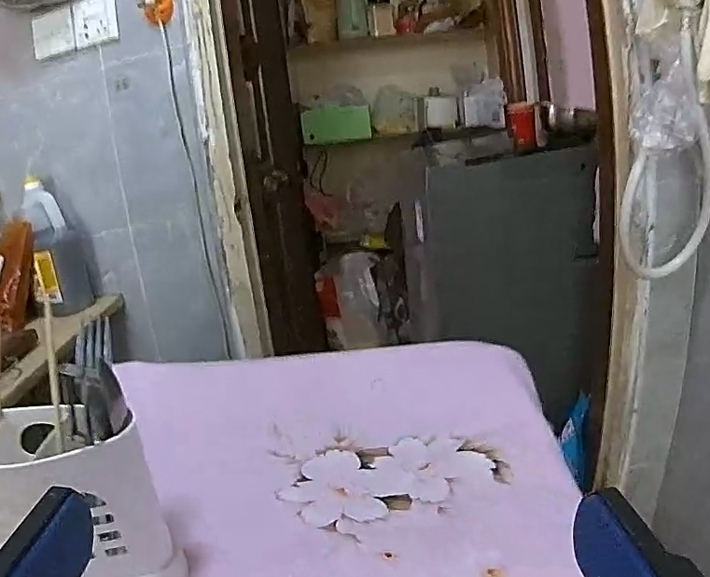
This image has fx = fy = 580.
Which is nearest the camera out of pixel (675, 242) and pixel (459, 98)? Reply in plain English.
Pixel (675, 242) is in front.
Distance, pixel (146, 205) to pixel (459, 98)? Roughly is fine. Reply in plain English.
I get 146cm.
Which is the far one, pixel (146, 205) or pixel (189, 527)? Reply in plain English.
Looks like pixel (146, 205).
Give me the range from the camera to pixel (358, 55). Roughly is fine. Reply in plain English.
Approximately 214cm.
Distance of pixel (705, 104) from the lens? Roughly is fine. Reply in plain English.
71cm or so.
